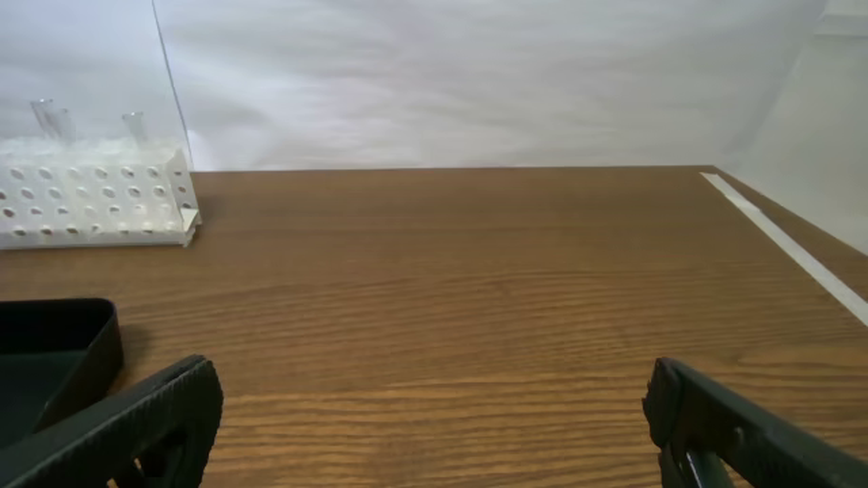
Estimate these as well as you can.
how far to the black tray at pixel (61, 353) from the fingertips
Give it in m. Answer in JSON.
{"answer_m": 0.348}

